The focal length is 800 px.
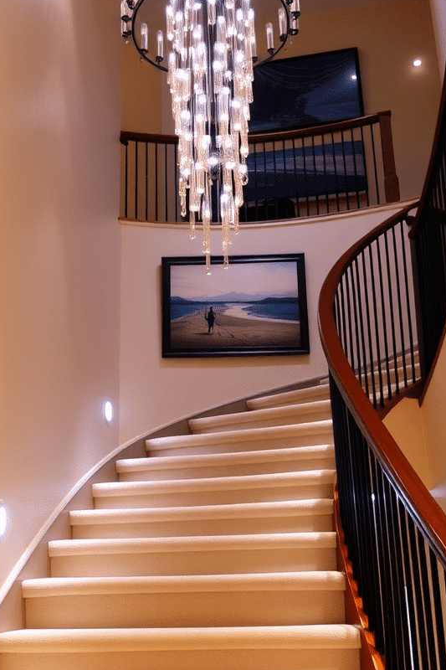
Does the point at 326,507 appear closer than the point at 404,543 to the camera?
No

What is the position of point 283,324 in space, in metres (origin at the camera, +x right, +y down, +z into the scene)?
(0.52, -0.09, 7.02)

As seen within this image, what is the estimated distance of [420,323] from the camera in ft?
18.0

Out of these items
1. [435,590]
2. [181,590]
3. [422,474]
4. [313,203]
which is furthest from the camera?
[313,203]

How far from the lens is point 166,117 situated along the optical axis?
9865 millimetres

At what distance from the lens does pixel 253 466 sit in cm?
486

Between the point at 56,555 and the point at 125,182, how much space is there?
4.29m

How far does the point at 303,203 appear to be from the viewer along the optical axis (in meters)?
9.55

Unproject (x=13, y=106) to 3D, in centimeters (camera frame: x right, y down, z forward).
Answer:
(-104, -112, 399)

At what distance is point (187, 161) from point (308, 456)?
1922 millimetres

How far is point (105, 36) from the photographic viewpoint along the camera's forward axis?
6.18 metres

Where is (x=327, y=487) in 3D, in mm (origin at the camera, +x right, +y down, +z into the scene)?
(558, 819, 4272)

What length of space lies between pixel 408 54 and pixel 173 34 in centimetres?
556

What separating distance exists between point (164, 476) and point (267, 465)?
29.9 inches

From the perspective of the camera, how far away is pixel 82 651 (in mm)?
3143

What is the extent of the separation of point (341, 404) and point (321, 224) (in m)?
3.80

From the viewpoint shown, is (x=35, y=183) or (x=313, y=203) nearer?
(x=35, y=183)

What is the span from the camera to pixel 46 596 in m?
3.58

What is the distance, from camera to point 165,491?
15.1ft

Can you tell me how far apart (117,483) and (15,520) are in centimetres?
126

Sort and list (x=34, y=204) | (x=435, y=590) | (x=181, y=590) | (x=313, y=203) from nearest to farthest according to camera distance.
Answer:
1. (x=435, y=590)
2. (x=181, y=590)
3. (x=34, y=204)
4. (x=313, y=203)

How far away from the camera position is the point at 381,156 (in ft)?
28.8

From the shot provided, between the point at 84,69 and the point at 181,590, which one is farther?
the point at 84,69
